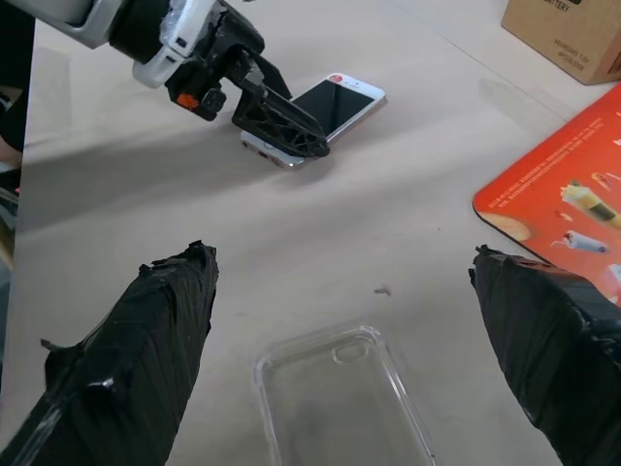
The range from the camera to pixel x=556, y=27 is 32.7 centimeters.
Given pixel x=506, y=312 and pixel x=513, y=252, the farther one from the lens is pixel x=513, y=252.
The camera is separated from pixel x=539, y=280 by 7.3 centimeters.
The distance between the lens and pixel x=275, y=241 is 22.2 centimeters.
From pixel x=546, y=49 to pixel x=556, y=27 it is 1.9 centimeters.
